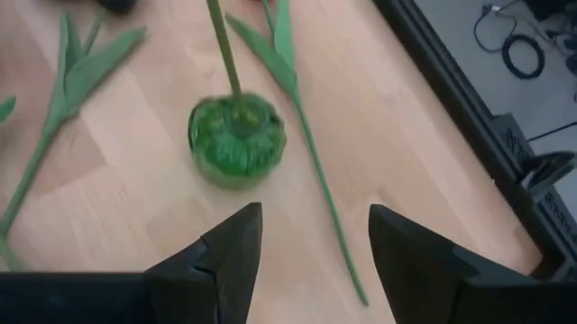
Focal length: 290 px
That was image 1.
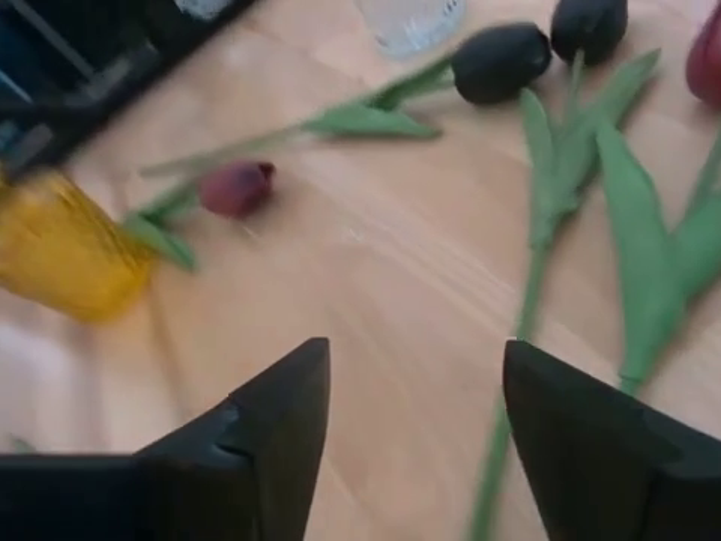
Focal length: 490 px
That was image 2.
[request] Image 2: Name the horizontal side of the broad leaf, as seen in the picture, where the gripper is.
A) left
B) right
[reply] A
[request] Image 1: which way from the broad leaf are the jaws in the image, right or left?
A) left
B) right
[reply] B
